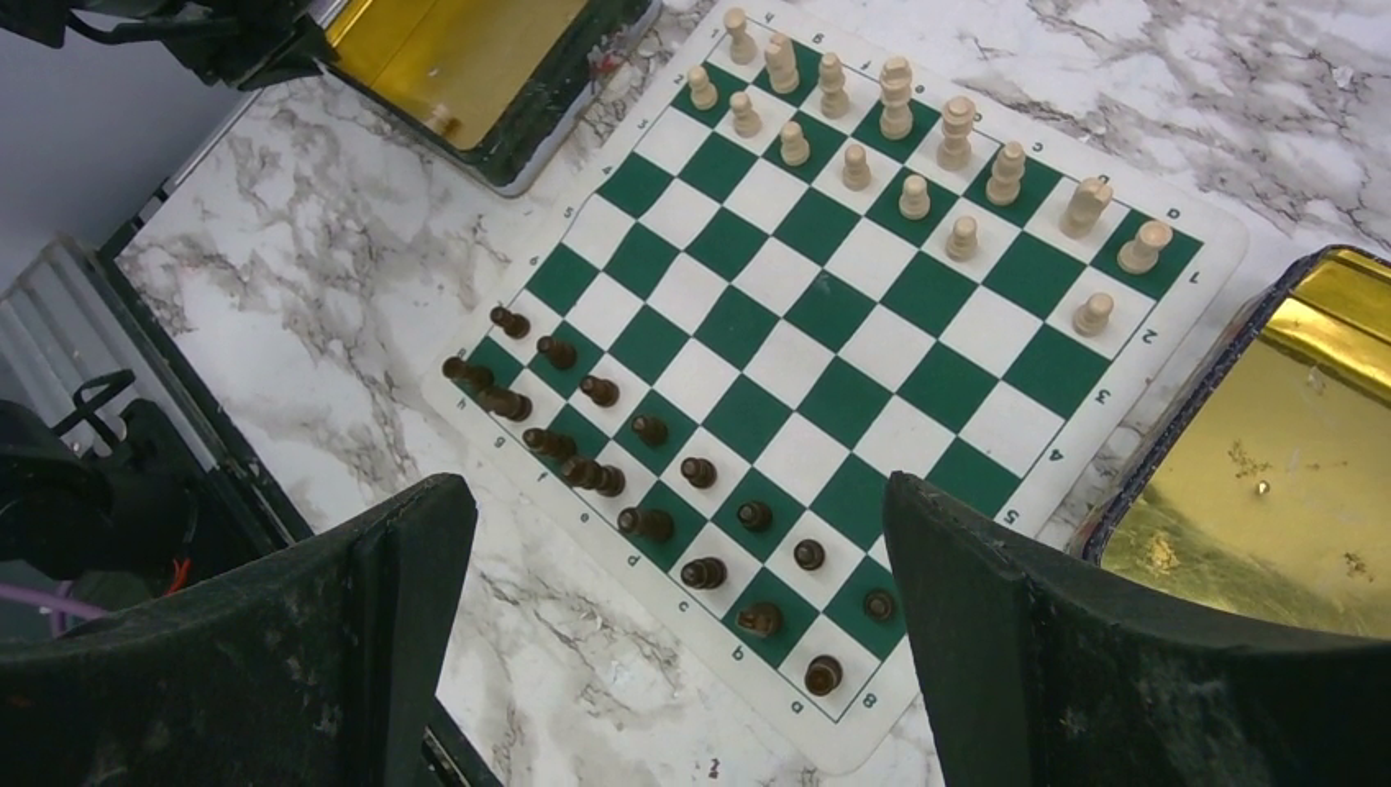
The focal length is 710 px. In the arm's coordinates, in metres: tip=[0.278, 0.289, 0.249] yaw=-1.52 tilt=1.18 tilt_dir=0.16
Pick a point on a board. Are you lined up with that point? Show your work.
Board: pixel (837, 359)
Going straight down, the gripper lands at: (804, 560)
Offset right in the image ~ 0.022 m
Offset up in the image ~ 0.104 m
Image right, in the arm's axes = (cos(yaw), sin(yaw)) = (cos(-1.52), sin(-1.52)) = (0.051, -0.999)
Image up, in the arm's axes = (-sin(yaw), cos(yaw)) = (0.999, 0.051)
Move = offset right * image right + offset up * image up = 0.022 * (0.051, -0.999) + 0.104 * (0.999, 0.051) = (0.105, -0.017) m
New position = tip + move = (0.278, 0.289) + (0.105, -0.017) = (0.383, 0.272) m
Length of the move = sqrt(0.105**2 + (-0.017)**2) = 0.106 m
Lined up (within 0.02 m)? 0.106 >= 0.02, so no
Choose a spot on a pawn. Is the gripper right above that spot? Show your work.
Pawn: pixel (914, 204)
Going straight down, the gripper lands at: (804, 560)
Offset right in the image ~ 0.068 m
Offset up in the image ~ 0.183 m
Image right, in the arm's axes = (cos(yaw), sin(yaw)) = (cos(-1.52), sin(-1.52)) = (0.051, -0.999)
Image up, in the arm's axes = (-sin(yaw), cos(yaw)) = (0.999, 0.051)
Move = offset right * image right + offset up * image up = 0.068 * (0.051, -0.999) + 0.183 * (0.999, 0.051) = (0.186, -0.059) m
New position = tip + move = (0.278, 0.289) + (0.186, -0.059) = (0.464, 0.230) m
Length of the move = sqrt(0.186**2 + (-0.059)**2) = 0.195 m
Lined up (within 0.02 m)? 0.195 >= 0.02, so no
